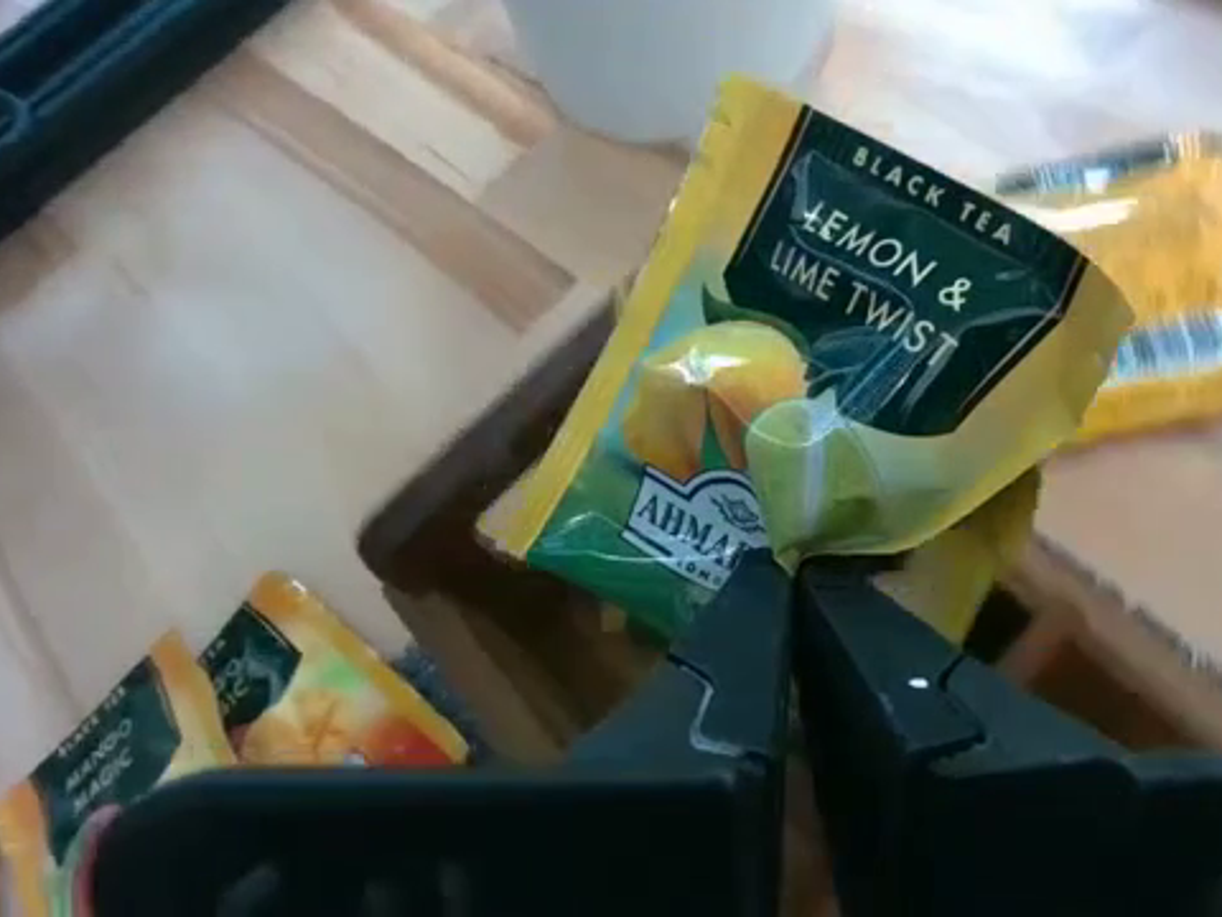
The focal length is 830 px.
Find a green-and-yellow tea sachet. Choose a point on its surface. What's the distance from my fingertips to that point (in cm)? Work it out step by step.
Where the fingertips would meet: at (806, 595), depth ≈ 10.9 cm
Green-and-yellow tea sachet: at (851, 365), depth ≈ 10.4 cm
Ahead = object depth - fingertip depth = 10.4 - 10.9 = -0.5 cm
Right of the fingertips ≈ 0.5 cm
Down from the fingertips ≈ -3.0 cm
Total distance = √(ahead² + right² + down²) = √((-0.5)² + 0.5² + (-3.0)²) = 3.1 cm
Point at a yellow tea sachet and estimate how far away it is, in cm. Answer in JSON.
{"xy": [1151, 202], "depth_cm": 19.4}
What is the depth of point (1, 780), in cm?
19.8
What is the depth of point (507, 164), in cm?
25.4
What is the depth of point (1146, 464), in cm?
17.1
